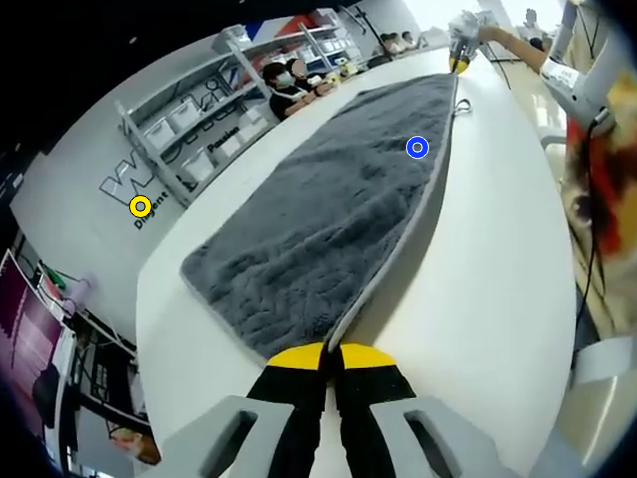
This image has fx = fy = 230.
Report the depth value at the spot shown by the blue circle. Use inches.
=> Around 8.6 inches.
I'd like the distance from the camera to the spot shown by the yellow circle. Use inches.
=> Around 75.2 inches.
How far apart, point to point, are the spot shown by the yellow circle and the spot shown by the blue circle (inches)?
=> Around 105.7 inches.
